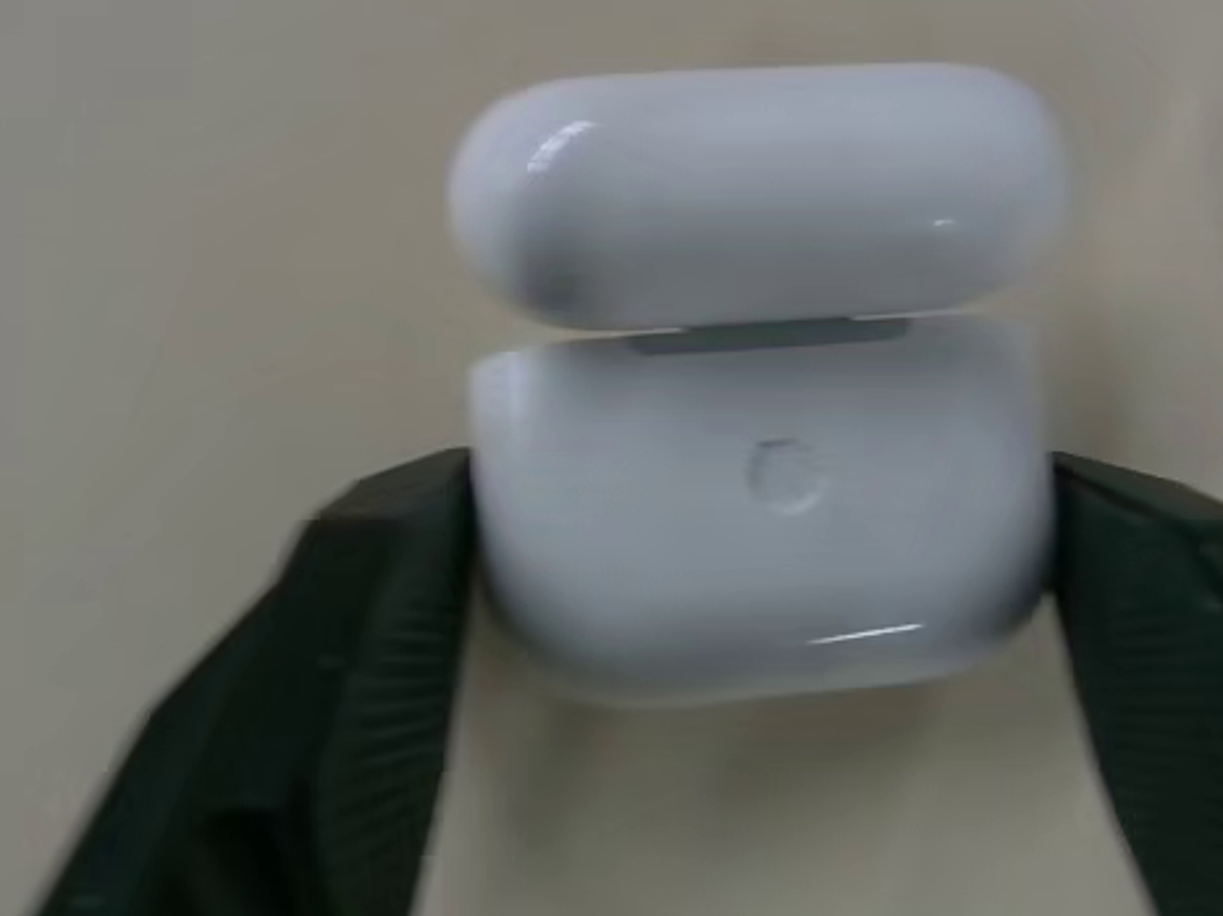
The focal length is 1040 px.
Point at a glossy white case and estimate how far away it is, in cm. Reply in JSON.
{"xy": [775, 510], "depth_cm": 8.4}
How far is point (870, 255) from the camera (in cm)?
7.9
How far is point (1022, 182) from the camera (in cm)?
7.8
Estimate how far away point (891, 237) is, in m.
0.078
